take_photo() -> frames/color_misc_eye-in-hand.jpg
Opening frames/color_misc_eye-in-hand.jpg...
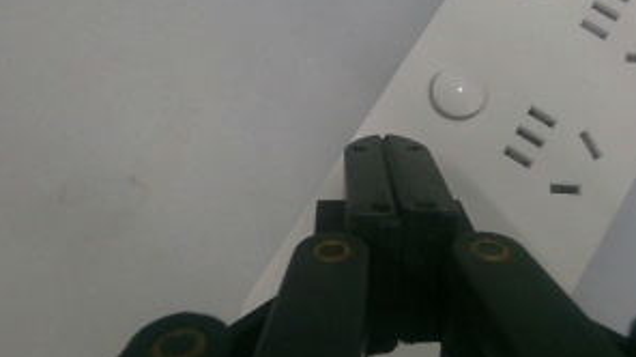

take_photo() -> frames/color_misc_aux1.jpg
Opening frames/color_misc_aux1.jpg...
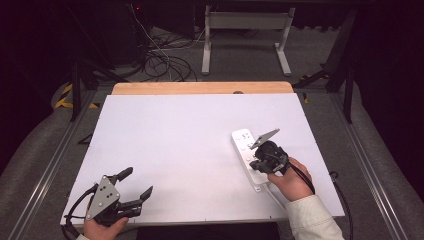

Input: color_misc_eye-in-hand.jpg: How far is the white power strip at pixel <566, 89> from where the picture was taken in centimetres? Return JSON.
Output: {"answer_cm": 12.4}
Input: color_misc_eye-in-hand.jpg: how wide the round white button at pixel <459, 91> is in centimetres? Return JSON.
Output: {"answer_cm": 1.5}
